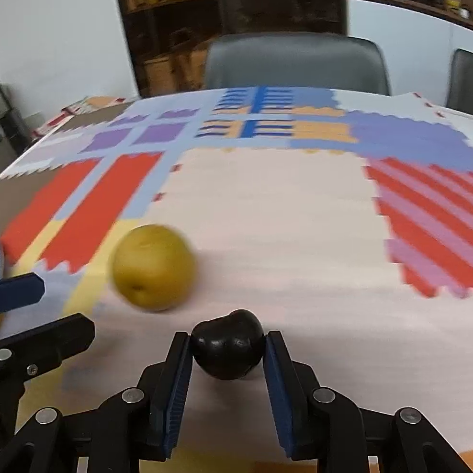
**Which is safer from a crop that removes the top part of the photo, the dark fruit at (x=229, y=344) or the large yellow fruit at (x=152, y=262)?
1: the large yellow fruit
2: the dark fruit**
2

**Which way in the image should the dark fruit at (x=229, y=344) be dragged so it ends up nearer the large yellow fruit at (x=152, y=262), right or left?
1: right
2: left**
2

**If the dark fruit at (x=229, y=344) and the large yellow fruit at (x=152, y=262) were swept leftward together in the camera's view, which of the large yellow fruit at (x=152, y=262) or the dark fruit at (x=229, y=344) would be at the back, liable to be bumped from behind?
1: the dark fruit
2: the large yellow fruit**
1

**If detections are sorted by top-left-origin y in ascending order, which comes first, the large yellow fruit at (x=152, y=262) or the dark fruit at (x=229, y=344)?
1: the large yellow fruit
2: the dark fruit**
1

